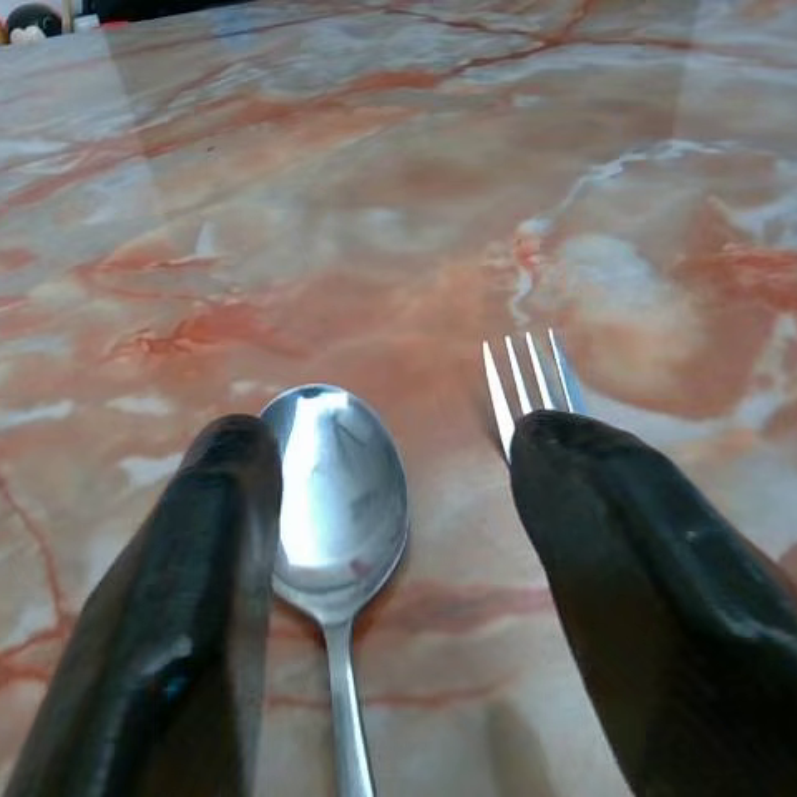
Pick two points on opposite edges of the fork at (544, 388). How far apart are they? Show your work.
True size ≈ 2.3 cm
Opposite edges: (492, 401), (575, 381)
Size in the image = sqrt((575 - 492)^2 + (401 - 381)^2) = 85 px
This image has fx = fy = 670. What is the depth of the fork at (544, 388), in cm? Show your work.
Depth = focal length * true size / size in the image = 670 * 2.3 / 85 = 18.1 cm
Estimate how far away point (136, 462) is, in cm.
17.7
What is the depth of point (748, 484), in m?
0.147
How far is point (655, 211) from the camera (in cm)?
24.3
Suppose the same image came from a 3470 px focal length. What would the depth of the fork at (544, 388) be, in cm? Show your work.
Depth = focal length * true size / size in the image = 3470 * 2.3 / 85 = 93.9 cm
